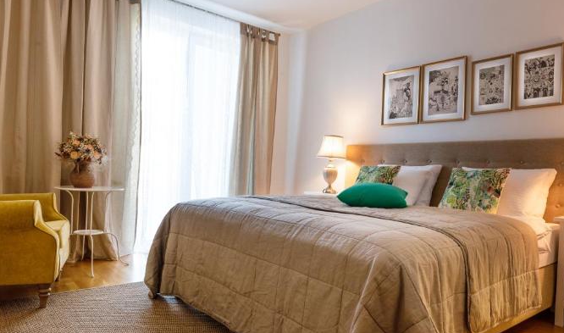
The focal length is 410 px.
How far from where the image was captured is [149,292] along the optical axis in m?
2.66

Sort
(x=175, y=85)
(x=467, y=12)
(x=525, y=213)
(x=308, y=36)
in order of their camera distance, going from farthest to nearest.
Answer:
1. (x=308, y=36)
2. (x=175, y=85)
3. (x=467, y=12)
4. (x=525, y=213)

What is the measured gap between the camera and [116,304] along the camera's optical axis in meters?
2.45

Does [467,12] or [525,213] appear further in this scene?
[467,12]

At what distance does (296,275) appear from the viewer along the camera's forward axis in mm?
1685

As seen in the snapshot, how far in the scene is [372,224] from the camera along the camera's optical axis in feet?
5.84

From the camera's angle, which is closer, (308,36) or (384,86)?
(384,86)

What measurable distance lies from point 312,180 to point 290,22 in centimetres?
184

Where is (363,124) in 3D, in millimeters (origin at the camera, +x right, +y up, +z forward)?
(840, 431, 4281)

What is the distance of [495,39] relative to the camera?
326 cm

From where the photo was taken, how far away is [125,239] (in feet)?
12.3

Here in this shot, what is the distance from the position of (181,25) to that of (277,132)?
1663mm

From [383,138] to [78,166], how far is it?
2761 mm

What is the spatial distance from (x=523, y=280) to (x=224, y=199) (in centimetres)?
167

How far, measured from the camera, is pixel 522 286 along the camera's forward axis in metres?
2.06

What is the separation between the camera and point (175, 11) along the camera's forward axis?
4154mm

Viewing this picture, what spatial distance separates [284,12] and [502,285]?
358 centimetres

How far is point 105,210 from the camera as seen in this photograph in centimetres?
356

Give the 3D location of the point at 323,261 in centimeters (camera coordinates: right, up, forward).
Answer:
(16, -37, 159)

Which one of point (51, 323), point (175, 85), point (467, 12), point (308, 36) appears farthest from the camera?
point (308, 36)

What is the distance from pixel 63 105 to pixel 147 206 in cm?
118

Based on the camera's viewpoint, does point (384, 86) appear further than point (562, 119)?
Yes

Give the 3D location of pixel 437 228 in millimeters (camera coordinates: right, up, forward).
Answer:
(677, -272, 1799)
